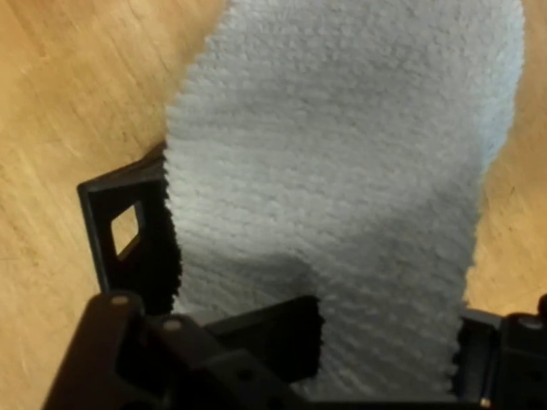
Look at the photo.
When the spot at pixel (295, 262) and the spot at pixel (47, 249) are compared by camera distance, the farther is the spot at pixel (47, 249).
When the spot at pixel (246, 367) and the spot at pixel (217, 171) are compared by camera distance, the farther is the spot at pixel (217, 171).
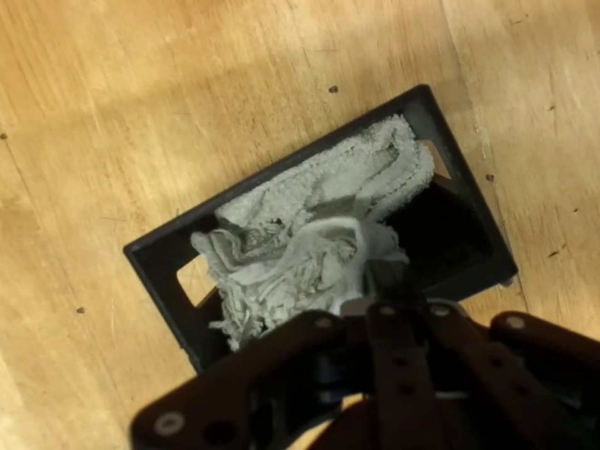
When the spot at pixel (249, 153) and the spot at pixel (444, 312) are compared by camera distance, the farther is the spot at pixel (249, 153).
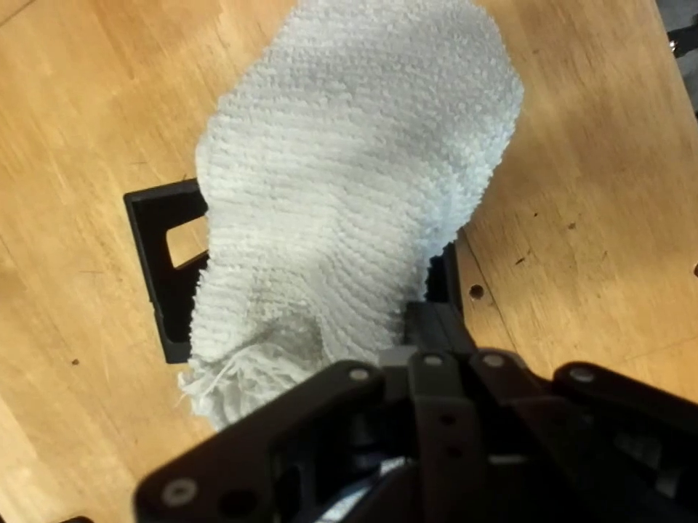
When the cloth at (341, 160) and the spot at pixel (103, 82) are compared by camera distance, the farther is the spot at pixel (103, 82).
